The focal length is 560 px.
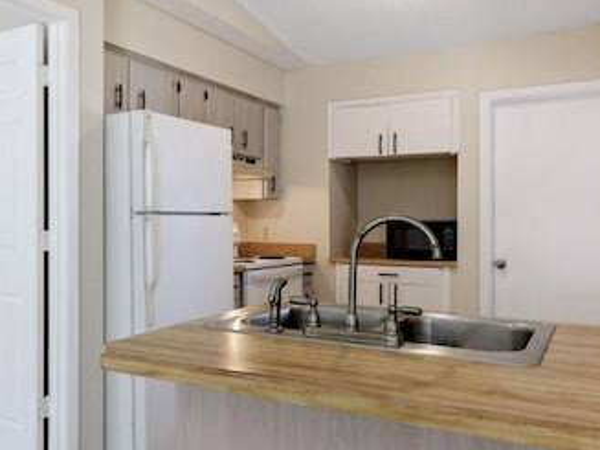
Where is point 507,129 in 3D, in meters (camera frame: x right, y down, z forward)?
(1.39, -0.64, 3.79)

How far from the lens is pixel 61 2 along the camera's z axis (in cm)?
244

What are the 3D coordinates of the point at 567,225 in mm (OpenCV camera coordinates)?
(1715, -2, 3632)

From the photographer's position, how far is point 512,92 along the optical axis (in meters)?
3.72

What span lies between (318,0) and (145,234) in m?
1.86

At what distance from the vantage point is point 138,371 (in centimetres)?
121

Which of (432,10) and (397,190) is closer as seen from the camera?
(432,10)

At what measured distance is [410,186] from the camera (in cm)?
453

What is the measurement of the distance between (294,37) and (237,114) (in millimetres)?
670

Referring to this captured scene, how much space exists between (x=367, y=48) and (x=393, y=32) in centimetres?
29

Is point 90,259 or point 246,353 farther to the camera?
point 90,259

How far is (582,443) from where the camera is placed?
0.80m

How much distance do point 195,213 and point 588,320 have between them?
2.55 metres

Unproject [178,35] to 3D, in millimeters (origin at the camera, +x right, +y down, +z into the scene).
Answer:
(-718, -1121, 3321)

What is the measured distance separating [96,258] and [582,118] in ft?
9.92

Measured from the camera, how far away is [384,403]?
3.12ft

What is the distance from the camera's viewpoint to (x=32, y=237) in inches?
97.8

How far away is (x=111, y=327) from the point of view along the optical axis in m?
2.69

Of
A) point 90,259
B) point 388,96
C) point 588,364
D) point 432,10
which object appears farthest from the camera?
point 388,96

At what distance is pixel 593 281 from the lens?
11.7ft

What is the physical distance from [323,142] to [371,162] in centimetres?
53

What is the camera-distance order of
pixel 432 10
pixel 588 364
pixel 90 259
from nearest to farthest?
pixel 588 364 < pixel 90 259 < pixel 432 10

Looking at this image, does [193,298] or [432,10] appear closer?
[193,298]
